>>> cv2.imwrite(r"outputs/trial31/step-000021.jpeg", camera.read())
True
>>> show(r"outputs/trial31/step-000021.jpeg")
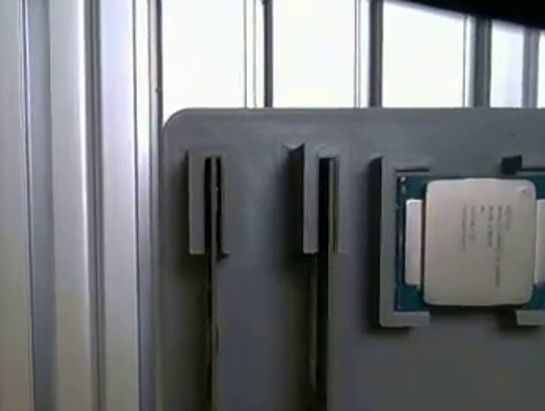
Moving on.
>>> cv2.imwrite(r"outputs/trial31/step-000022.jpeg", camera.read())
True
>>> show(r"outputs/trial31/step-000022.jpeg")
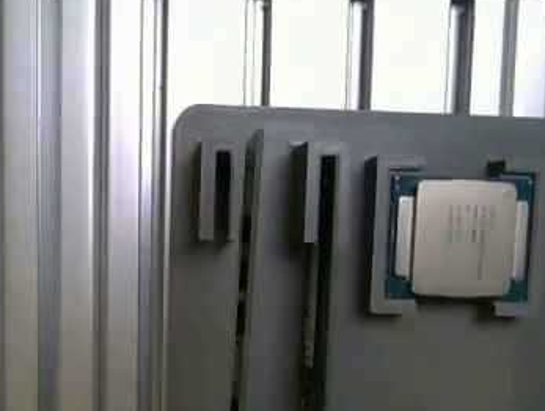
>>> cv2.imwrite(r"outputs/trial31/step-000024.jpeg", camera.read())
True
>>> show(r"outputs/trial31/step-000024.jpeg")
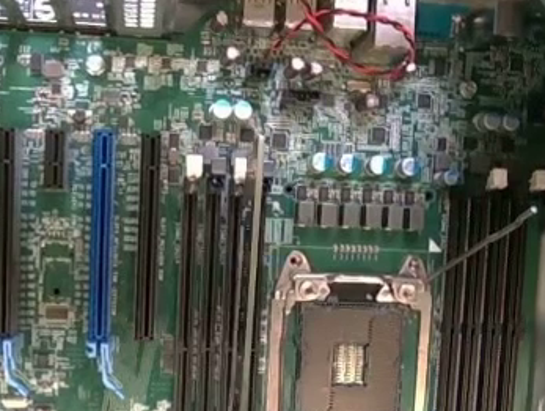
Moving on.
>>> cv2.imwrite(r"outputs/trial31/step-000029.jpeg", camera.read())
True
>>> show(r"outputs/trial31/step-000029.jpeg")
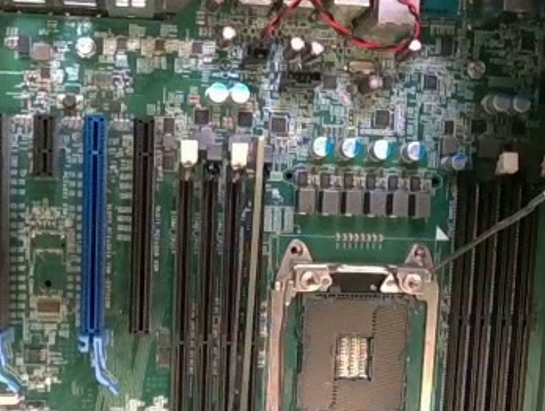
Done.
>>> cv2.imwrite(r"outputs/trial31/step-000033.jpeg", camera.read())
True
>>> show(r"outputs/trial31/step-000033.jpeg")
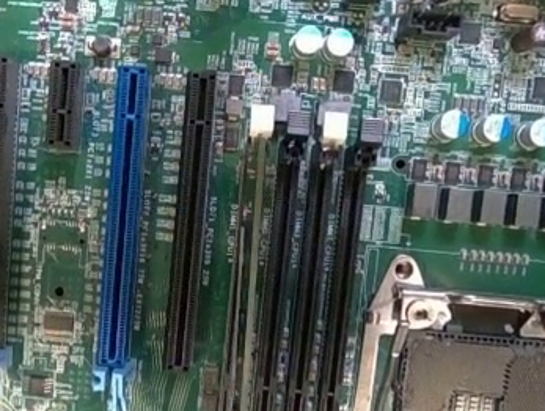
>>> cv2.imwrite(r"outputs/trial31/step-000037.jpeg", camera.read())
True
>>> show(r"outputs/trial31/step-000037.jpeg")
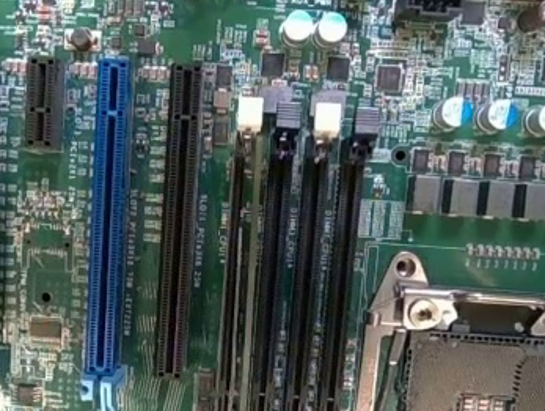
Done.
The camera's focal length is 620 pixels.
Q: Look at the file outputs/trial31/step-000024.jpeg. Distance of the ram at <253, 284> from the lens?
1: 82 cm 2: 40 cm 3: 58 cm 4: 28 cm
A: 4
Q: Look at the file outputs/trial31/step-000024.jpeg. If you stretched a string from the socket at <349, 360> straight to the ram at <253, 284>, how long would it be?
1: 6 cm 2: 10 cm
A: 1
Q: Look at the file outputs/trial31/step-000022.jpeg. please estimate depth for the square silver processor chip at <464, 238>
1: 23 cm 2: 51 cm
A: 1
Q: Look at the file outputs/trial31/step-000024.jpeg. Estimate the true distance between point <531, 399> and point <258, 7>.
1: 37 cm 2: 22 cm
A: 2
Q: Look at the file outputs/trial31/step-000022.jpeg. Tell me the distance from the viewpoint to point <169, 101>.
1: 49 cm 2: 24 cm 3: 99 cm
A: 2
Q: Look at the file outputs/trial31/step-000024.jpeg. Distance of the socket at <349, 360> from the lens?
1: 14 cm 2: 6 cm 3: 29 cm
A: 3
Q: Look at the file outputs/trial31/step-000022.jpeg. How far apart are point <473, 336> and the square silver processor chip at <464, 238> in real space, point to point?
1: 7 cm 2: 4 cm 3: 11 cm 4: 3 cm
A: 2
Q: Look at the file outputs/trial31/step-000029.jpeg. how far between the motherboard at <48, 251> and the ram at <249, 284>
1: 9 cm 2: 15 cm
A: 1
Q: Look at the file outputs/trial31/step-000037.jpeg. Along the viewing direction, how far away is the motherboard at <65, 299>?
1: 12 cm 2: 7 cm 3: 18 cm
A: 3
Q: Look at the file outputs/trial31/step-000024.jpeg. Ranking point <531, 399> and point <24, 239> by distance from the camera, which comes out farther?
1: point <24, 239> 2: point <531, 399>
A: 2
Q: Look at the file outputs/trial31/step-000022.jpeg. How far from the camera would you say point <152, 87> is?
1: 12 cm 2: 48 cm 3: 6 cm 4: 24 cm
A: 4
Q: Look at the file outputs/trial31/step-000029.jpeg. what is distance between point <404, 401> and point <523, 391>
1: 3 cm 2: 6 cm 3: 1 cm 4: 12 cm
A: 2
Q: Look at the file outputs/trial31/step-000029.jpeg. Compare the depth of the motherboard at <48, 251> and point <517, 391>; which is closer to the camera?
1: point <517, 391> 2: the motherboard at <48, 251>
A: 2
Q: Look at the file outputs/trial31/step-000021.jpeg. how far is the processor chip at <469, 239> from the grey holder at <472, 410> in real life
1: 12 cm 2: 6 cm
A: 2
